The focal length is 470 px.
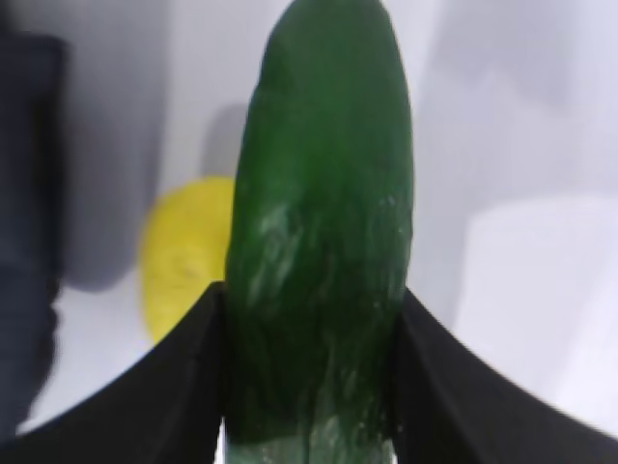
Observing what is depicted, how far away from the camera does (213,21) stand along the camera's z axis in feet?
0.568

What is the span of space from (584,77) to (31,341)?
0.820ft

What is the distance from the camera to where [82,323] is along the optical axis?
26.2 centimetres

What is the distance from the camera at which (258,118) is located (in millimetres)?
86

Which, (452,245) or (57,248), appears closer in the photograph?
(452,245)

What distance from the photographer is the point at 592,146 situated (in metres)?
0.131

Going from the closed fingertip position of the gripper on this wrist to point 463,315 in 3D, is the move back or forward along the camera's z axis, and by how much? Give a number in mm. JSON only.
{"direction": "forward", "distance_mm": 39}

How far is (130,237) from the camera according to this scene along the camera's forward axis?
226 mm

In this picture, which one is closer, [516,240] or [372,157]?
[372,157]

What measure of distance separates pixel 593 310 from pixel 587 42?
7.6 cm

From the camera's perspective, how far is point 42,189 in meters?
0.206

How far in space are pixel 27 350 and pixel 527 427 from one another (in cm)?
23.7

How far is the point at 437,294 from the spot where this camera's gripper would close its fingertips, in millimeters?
60

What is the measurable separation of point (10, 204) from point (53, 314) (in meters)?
0.071

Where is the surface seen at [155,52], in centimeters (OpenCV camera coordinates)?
(-6.2, -6.4, 19.0)

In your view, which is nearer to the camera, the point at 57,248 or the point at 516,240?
the point at 516,240

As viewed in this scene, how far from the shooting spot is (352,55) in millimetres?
84

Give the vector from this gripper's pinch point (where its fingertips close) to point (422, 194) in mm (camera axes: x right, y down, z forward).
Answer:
(37, -32, 33)

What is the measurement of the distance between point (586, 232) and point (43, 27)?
0.227 m

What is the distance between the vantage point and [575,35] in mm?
125

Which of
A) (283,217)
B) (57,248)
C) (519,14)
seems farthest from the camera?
(57,248)

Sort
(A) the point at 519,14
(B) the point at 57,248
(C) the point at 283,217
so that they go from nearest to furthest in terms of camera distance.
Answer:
(C) the point at 283,217
(A) the point at 519,14
(B) the point at 57,248

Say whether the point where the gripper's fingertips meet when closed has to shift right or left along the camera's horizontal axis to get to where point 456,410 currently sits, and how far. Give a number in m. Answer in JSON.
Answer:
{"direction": "right", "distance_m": 0.022}

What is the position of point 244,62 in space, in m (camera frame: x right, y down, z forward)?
(-0.024, -0.055, 0.173)

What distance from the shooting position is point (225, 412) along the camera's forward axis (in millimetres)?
101

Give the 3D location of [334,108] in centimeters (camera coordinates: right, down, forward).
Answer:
(0.4, -1.8, 8.2)

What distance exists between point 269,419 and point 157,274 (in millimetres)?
94
